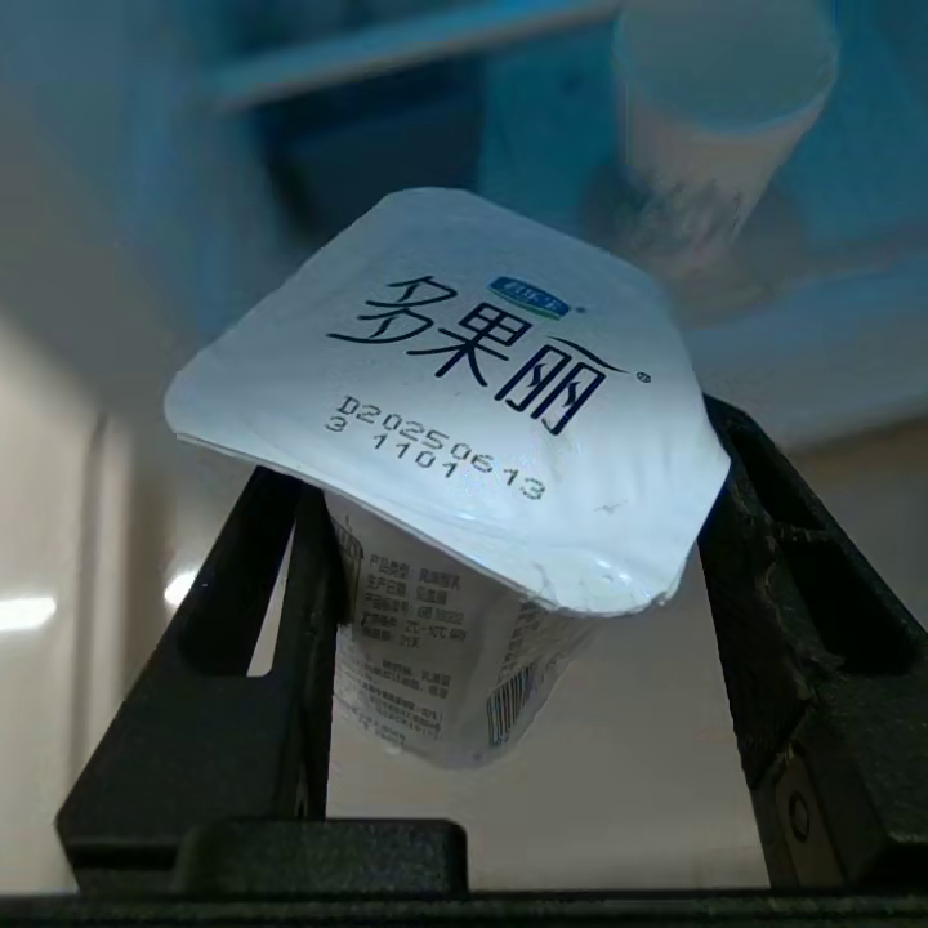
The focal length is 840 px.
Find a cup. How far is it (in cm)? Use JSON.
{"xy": [728, 62], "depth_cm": 28.7}
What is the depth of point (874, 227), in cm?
36.8
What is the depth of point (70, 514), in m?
0.42
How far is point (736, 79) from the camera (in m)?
0.29
